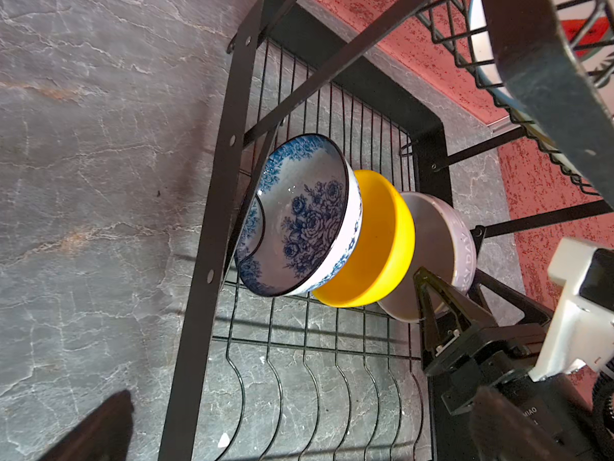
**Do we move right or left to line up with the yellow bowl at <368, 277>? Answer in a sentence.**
To grasp the yellow bowl at <368, 277>, the jaws have to slide right.

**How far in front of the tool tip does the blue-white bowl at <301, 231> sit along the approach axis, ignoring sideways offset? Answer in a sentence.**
To be level with the blue-white bowl at <301, 231>, the gripper must still advance 199 mm.

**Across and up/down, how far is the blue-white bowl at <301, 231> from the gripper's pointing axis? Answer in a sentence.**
The sideways and vertical offset from the gripper's axis to the blue-white bowl at <301, 231> is 2 mm right and 59 mm down.

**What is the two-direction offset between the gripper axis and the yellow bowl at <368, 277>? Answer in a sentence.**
The in-plane displacement from the gripper axis to the yellow bowl at <368, 277> amounts to 52 mm right and 66 mm down.

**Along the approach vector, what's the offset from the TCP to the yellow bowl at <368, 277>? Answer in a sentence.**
The approach depth from the fingertips to the yellow bowl at <368, 277> is about 146 mm.

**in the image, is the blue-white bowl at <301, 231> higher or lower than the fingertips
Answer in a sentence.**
The blue-white bowl at <301, 231> is higher in the image.

